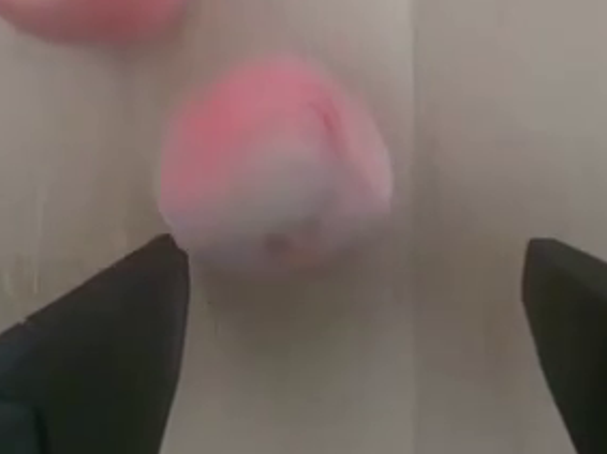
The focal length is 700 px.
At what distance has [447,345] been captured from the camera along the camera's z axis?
4.68 inches

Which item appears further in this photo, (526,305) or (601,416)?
(526,305)

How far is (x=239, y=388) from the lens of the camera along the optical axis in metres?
0.117

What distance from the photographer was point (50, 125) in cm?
10.9

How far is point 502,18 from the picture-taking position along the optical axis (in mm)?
113

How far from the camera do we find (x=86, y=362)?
70mm

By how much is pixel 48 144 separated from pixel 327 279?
50 millimetres

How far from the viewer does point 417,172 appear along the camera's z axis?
0.115 metres

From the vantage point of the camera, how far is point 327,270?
0.116 metres

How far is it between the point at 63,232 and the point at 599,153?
0.089 m

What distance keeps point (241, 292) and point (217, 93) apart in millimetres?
33

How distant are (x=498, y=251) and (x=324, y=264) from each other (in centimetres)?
2.9

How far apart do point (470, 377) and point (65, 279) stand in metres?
0.069

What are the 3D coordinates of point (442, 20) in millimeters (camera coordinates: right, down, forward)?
(23, -34, 112)

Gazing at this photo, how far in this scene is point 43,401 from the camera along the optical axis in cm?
6.1

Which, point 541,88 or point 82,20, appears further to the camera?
point 541,88

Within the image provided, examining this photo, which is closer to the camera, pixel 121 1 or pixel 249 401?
pixel 121 1

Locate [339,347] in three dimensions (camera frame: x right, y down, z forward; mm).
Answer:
(6, 20, 117)

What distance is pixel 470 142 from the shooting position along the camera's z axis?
115mm

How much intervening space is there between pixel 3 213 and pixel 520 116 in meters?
0.085

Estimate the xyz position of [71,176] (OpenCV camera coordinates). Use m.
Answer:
(-0.037, -0.008, 0.111)
